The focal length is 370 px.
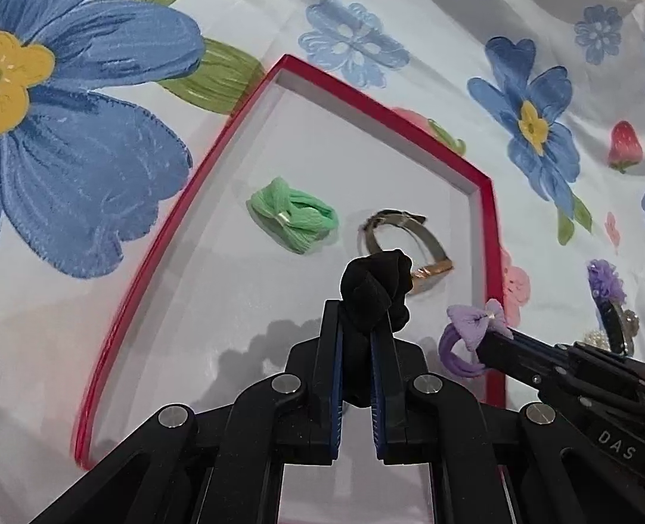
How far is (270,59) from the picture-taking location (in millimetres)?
256

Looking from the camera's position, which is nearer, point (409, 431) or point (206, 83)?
point (409, 431)

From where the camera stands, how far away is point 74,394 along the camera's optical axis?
0.400 feet

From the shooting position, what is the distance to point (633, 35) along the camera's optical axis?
35.5cm

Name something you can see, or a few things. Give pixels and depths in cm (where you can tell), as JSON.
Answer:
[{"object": "gold wristwatch", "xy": [402, 222], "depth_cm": 25.6}, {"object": "purple hair clip", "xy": [607, 290], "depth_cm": 39.9}, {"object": "red-rimmed shallow box", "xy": [481, 179], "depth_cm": 30.5}, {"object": "green hair tie", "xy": [292, 213]}, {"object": "black scrunchie", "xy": [377, 284], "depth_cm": 11.4}, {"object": "purple bow hair tie", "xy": [470, 325]}]

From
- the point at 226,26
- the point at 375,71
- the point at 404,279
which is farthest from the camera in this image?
the point at 375,71

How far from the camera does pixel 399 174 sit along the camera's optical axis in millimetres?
283

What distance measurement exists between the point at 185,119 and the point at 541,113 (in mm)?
511

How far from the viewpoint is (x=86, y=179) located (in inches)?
6.00

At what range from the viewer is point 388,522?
16.3cm

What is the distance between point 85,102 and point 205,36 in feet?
0.35

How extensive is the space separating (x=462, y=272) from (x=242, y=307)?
17.5 cm

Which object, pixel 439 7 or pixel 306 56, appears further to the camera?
pixel 439 7

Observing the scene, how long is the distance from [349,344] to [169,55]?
0.21 meters

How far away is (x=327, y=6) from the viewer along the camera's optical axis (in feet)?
0.94

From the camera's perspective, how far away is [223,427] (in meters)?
0.07

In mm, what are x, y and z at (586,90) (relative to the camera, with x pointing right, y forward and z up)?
(440, 446, 276)

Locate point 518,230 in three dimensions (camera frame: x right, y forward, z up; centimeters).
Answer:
(20.0, 33.8, 2.9)
